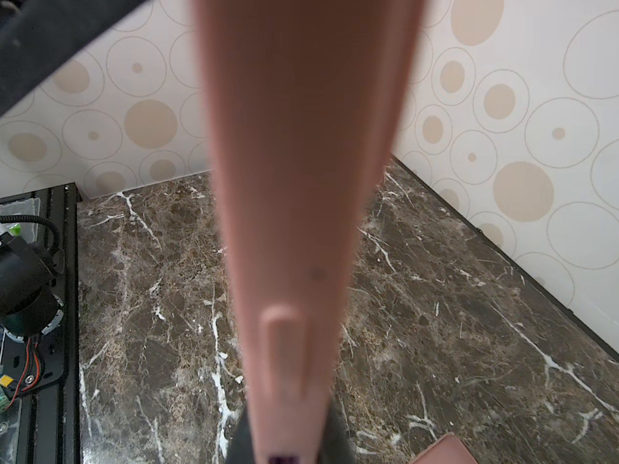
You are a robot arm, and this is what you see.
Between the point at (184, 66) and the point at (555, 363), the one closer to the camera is the point at (555, 363).
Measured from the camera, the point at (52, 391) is 406 mm away.
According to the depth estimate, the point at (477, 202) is 705 mm from the camera.
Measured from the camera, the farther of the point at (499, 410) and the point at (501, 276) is the point at (501, 276).
